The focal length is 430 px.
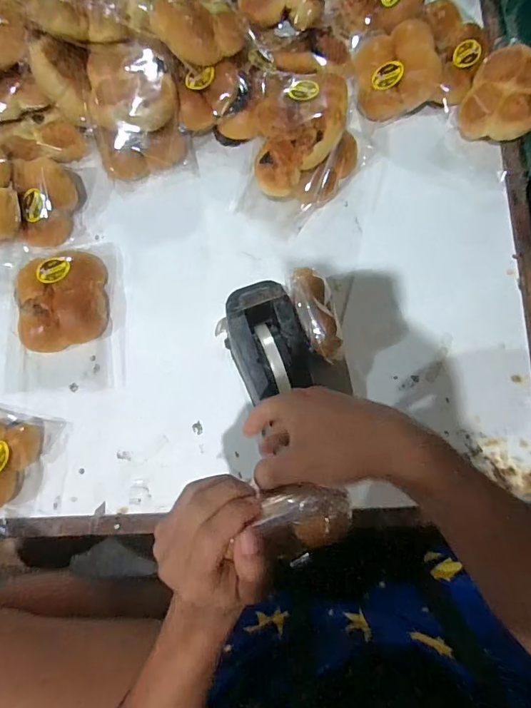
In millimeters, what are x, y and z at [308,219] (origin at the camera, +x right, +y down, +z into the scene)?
(58, -181, 579)

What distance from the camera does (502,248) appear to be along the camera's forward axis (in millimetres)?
569

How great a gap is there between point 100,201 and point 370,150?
0.376 m

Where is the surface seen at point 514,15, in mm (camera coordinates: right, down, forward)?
(369, -500, 637)

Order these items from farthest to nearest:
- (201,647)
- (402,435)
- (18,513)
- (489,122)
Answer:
(489,122)
(18,513)
(201,647)
(402,435)

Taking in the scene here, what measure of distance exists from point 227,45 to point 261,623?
67.6cm

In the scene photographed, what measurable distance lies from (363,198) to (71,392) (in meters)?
0.460

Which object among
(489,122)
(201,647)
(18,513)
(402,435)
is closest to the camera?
(402,435)

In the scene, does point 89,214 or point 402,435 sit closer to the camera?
point 402,435

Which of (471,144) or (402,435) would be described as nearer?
(402,435)

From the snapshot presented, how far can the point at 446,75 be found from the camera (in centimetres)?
57.3

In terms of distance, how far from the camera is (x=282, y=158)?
537mm

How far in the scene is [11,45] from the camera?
510 millimetres

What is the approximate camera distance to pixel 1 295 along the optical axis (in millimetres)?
553

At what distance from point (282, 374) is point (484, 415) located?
0.277m

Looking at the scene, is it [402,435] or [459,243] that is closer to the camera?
[402,435]

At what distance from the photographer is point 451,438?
1.746ft

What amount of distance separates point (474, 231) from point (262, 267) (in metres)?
0.288

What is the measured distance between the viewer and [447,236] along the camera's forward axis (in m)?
0.575

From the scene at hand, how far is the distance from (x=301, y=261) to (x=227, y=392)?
0.199m

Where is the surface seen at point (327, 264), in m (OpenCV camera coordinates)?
(0.082, -0.118, 0.570)

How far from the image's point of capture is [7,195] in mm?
517

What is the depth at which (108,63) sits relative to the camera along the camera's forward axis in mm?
538
